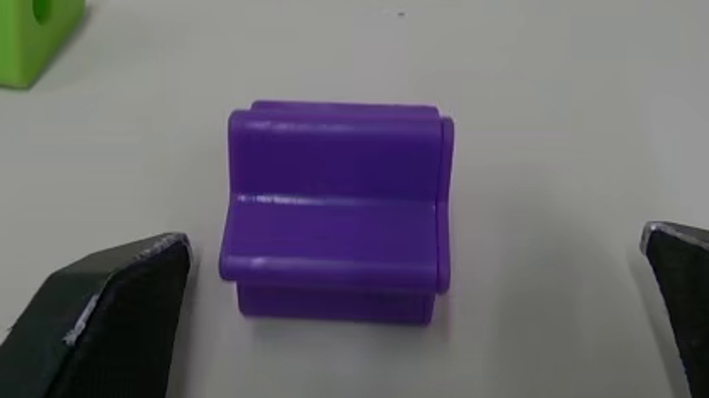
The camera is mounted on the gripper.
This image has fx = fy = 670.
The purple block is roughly 1.3 inches across.
